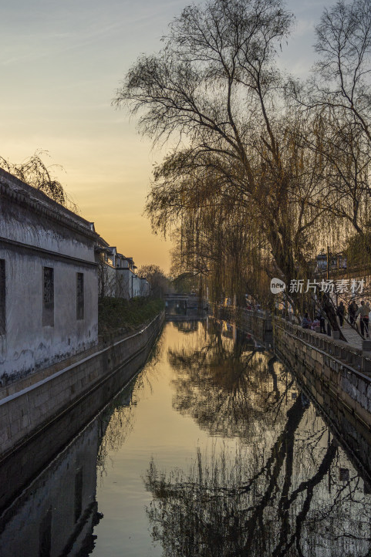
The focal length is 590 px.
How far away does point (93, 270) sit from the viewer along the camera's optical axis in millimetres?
18477

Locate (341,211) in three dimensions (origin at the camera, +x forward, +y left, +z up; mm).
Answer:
(10753, -2823, 1208)

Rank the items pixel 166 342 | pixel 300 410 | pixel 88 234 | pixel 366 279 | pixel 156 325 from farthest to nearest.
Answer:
pixel 156 325 > pixel 166 342 > pixel 88 234 > pixel 300 410 > pixel 366 279

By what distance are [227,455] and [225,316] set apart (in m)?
50.6

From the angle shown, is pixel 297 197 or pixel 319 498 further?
pixel 297 197

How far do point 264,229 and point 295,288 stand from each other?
1983 millimetres

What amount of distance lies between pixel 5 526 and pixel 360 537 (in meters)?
3.99

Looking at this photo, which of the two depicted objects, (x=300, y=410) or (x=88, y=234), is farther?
(x=88, y=234)

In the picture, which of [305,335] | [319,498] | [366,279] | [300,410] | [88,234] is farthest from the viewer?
[305,335]

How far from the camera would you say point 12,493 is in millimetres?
7693

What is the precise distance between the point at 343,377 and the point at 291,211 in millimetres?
4387

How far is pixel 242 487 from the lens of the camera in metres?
8.21

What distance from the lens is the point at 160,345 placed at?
108ft

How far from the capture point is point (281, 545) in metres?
6.28

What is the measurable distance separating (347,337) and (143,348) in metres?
10.3

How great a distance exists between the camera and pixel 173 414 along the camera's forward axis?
13.6 m

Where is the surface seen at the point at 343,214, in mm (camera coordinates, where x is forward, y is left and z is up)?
(10714, -2854, 1162)

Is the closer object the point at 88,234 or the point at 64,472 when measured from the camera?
the point at 64,472

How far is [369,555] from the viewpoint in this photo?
239 inches

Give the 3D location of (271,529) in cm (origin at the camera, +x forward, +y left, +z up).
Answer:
(670, -97, -285)

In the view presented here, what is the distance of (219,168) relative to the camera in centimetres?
1120

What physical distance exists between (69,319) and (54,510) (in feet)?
25.7

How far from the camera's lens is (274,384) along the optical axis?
59.2 feet
